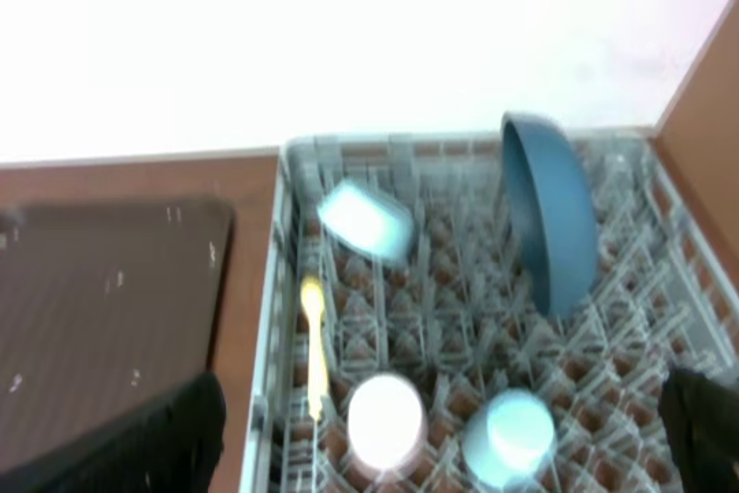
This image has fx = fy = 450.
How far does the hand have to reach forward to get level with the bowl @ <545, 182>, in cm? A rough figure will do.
26 centimeters
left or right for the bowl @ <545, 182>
Right
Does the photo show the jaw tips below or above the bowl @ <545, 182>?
Below
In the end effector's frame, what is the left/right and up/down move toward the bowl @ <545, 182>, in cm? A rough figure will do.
8 centimeters right, 3 centimeters down
